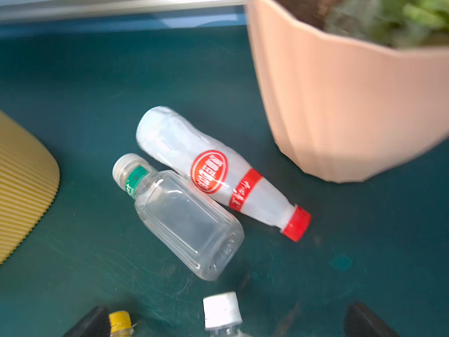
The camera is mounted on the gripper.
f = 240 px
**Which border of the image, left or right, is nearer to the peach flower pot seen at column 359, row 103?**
right

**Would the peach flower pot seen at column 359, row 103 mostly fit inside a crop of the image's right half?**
yes

